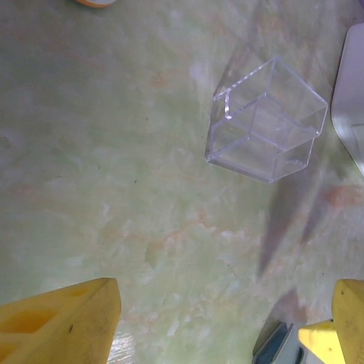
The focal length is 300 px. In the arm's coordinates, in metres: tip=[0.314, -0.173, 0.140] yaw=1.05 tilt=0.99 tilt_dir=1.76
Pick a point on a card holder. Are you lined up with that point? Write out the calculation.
Card holder: at (274, 346)
Going straight down, the gripper lands at: (69, 238)
Offset right in the image ≈ 0.222 m
Offset up in the image ≈ -0.138 m
Image right, in the arm's axes = (cos(yaw), sin(yaw)) = (cos(1.05), sin(1.05)) = (0.498, 0.867)
Image up, in the arm's axes = (-sin(yaw), cos(yaw)) = (-0.867, 0.498)
Move = offset right × image right + offset up × image up = 0.222 × (0.498, 0.867) + (-0.138) × (-0.867, 0.498) = (0.230, 0.124) m
Target = tip + move = (0.314, -0.173) + (0.230, 0.124) = (0.544, -0.049) m
Distance to move = √(0.230² + 0.124²) = 0.261 m
Lined up (within 0.02 m)? 0.261 ≥ 0.02, so no
